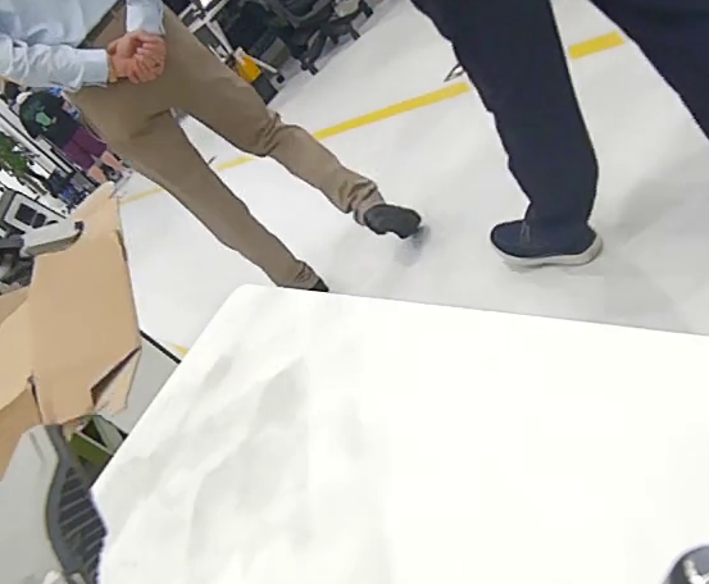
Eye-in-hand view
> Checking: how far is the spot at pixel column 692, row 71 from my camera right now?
Approx. 977 mm
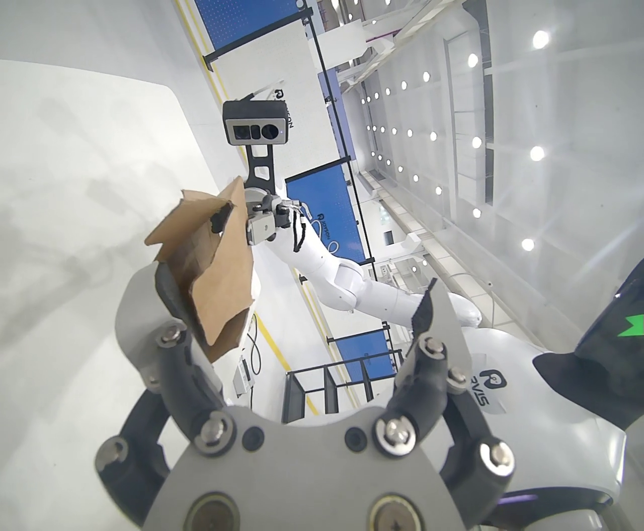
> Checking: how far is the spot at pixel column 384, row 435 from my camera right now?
Approx. 57 mm
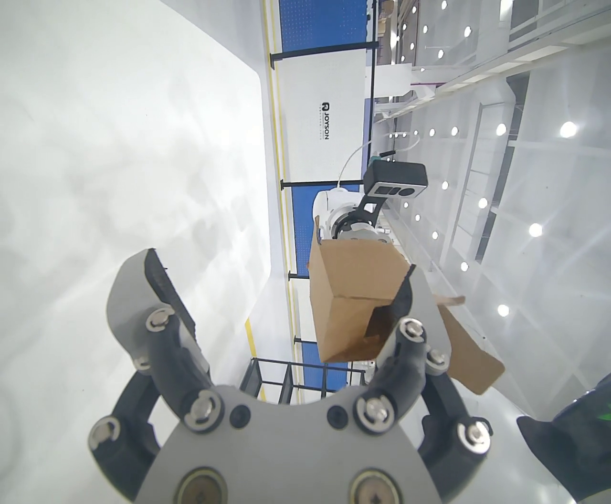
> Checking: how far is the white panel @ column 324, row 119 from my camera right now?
Approx. 2611 mm
